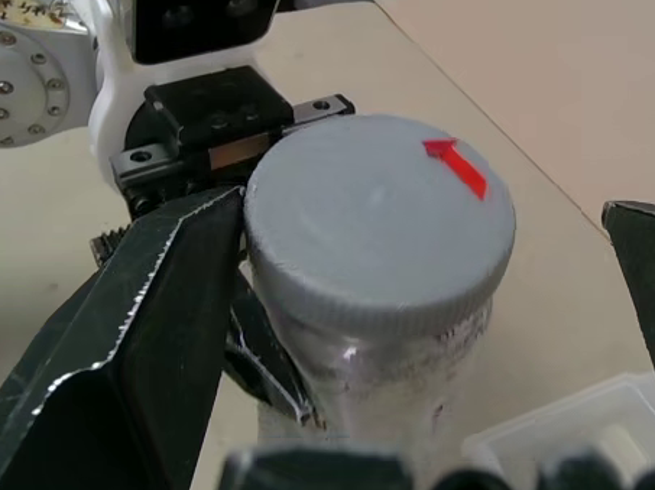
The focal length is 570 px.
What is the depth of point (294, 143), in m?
0.109
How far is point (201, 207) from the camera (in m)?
0.082
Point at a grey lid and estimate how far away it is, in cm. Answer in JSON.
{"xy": [372, 243], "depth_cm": 9.4}
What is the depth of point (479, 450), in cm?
25.6
